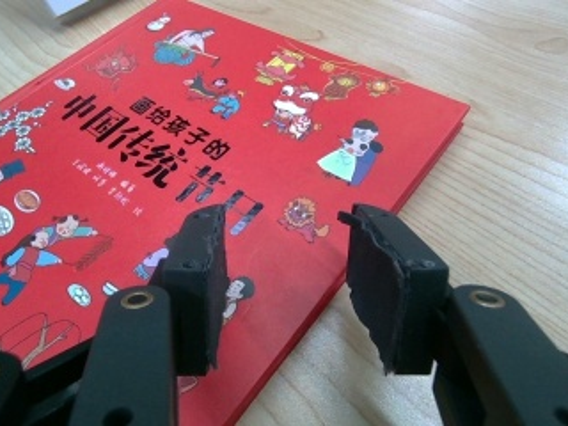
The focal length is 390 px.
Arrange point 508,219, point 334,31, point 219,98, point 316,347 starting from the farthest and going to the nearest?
point 334,31 → point 219,98 → point 508,219 → point 316,347

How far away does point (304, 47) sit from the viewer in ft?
0.588

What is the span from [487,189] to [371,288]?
3.39 inches

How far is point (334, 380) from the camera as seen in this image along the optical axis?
4.33 inches

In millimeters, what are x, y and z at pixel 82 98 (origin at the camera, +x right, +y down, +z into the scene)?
(-92, -52, 168)

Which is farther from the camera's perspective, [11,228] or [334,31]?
[334,31]

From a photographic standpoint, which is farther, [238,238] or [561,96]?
[561,96]

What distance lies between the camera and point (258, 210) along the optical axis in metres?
0.130

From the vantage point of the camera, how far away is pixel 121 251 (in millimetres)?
123

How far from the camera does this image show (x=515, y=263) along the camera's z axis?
12.7cm

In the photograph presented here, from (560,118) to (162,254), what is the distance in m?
0.162

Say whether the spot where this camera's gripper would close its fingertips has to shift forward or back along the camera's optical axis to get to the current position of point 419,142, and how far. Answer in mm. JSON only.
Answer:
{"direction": "forward", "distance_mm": 30}

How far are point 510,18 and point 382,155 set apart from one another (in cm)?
12.5

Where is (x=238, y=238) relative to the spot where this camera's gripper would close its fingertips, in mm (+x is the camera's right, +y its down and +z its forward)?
(-15, 2, 11)

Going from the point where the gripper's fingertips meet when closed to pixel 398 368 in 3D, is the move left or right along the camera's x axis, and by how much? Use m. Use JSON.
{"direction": "right", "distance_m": 0.021}

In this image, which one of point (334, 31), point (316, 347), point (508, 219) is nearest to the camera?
point (316, 347)

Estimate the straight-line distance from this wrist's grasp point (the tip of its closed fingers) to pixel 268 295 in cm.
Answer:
1.8

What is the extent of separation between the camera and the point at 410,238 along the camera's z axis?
0.078 m

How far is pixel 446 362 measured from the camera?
6.9 centimetres

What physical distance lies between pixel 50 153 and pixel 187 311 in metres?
0.120

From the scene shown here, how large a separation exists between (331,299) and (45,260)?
9.5cm

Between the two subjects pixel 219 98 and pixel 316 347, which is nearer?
pixel 316 347

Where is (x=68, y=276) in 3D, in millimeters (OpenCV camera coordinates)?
(-69, 20, 119)

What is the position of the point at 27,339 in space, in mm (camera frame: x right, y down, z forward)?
(-76, 37, 108)

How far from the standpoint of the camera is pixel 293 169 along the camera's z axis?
139 millimetres

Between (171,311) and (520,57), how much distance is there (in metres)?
0.195

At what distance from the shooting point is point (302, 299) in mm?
112
